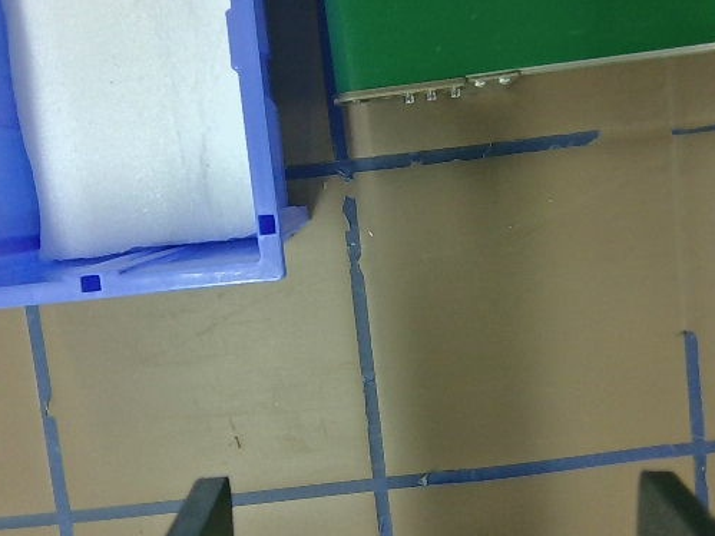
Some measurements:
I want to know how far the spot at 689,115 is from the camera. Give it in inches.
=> It's about 18.3 in away.
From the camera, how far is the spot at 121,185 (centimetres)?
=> 44.8 cm from the camera.
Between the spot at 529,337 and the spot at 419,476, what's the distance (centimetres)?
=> Somewhere around 13.3 cm.
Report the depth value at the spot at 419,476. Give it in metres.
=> Roughly 0.501 m.
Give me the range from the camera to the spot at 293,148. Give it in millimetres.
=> 476 mm.
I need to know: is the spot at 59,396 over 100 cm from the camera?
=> No.
